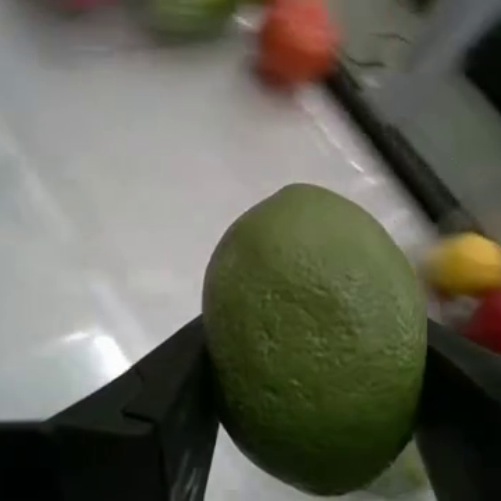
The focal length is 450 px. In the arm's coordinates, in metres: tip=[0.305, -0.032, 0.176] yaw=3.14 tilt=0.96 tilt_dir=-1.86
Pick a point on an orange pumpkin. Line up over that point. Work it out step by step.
Orange pumpkin: pixel (298, 36)
Going straight down, the gripper lands at: (308, 330)
Gap right in the image ~ 0.069 m, after correcting for the viewing angle (in raw pixels, the point is left of the landing spot)
Gap up in the image ~ 0.330 m
Image right, in the arm's axes = (cos(yaw), sin(yaw)) = (cos(3.14), sin(3.14)) = (-1.000, 0.002)
Image up, in the arm's axes = (-sin(yaw), cos(yaw)) = (-0.002, -1.000)
Move = gap right * image right + gap up * image up = 0.069 * (-1.000, 0.002) + 0.330 * (-0.002, -1.000) = (-0.070, -0.330) m
Goal = tip + move = (0.305, -0.032) + (-0.070, -0.330) = (0.235, -0.362) m
Length of the move = sqrt((-0.070)**2 + (-0.330)**2) = 0.337 m
Lined up before moving (within 0.02 m)? 0.337 >= 0.02, so no
